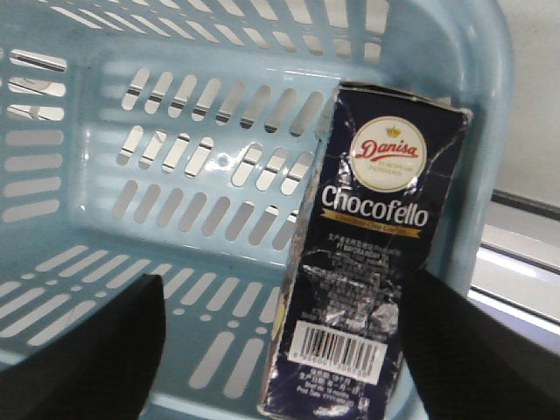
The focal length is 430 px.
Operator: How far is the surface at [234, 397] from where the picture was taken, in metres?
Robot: 0.192 metres
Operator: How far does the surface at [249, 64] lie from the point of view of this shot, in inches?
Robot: 11.0 inches
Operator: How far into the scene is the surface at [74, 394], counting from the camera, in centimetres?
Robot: 7.1 centimetres
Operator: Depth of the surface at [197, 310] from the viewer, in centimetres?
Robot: 25.7 centimetres
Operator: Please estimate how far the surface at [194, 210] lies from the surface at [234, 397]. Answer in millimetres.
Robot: 144 millimetres
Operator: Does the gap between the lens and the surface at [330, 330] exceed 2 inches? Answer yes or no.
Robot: Yes
